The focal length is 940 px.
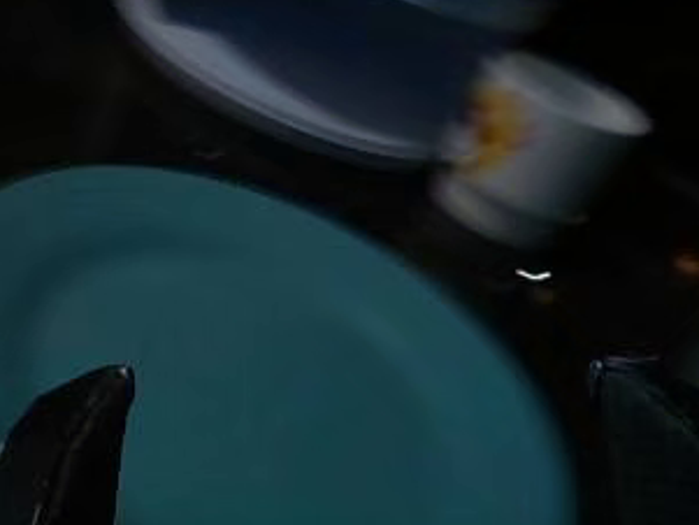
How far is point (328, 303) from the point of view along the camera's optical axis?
14.66 inches

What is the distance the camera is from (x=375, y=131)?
526 millimetres

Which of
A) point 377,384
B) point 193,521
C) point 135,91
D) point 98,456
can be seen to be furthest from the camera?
point 135,91

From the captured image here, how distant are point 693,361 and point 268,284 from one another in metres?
0.217

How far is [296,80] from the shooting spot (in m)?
0.533

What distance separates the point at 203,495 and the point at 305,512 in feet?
0.104

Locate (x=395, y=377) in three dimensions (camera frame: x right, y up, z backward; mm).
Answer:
(17, -43, -355)

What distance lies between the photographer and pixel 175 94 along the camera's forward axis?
0.500 meters

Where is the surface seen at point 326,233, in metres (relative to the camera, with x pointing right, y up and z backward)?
(-0.010, 0.013, -0.397)

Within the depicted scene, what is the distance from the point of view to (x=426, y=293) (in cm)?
39.1

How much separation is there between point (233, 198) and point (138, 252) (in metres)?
0.060

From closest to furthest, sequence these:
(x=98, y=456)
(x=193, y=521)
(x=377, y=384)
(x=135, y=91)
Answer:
(x=98, y=456) → (x=193, y=521) → (x=377, y=384) → (x=135, y=91)

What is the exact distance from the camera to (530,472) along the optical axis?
32.1cm

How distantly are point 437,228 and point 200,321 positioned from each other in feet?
0.676

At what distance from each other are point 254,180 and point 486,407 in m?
0.173

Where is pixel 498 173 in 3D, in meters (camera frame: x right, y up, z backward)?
(0.077, 0.047, -0.494)

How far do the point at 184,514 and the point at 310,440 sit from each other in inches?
2.44

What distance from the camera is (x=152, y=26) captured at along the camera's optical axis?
52.1 centimetres

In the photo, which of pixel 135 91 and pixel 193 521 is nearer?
pixel 193 521

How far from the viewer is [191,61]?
0.507 meters

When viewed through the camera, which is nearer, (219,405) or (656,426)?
(656,426)

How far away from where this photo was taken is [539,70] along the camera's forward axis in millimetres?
525

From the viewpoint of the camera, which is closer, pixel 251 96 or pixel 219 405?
pixel 219 405
